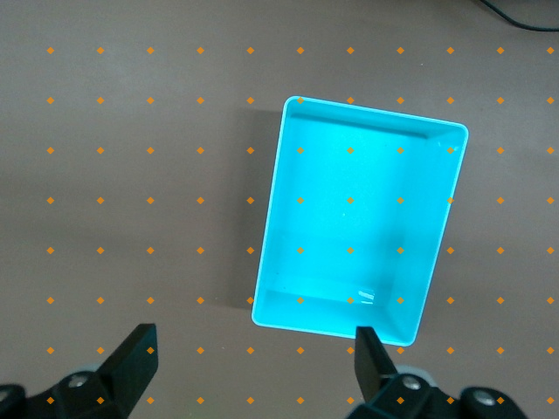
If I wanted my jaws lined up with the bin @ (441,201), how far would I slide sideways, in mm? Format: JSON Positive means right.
{"right_mm": 231}
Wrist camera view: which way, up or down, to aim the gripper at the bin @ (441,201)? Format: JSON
{"estimate": "up"}
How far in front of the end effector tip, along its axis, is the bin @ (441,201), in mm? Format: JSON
{"estimate_mm": 299}
